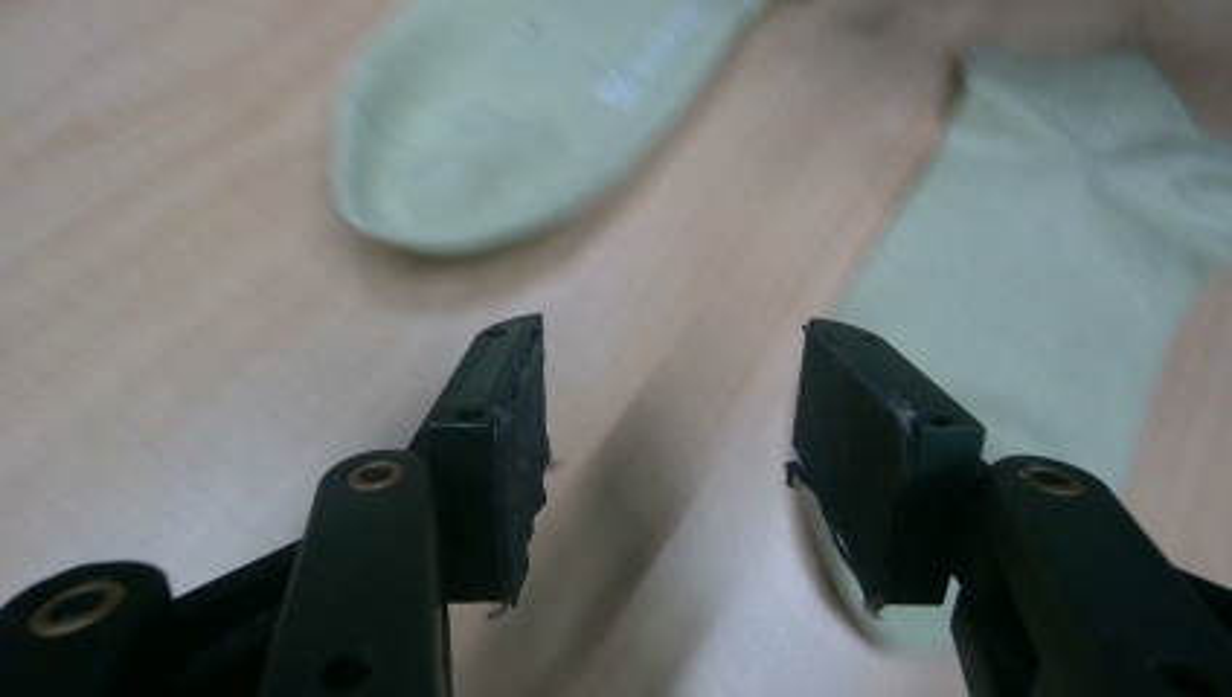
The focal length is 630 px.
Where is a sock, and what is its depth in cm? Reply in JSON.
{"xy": [1059, 242], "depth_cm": 17.2}
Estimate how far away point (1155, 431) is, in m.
0.16
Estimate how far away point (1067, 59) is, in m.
0.20
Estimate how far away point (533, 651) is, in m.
0.12
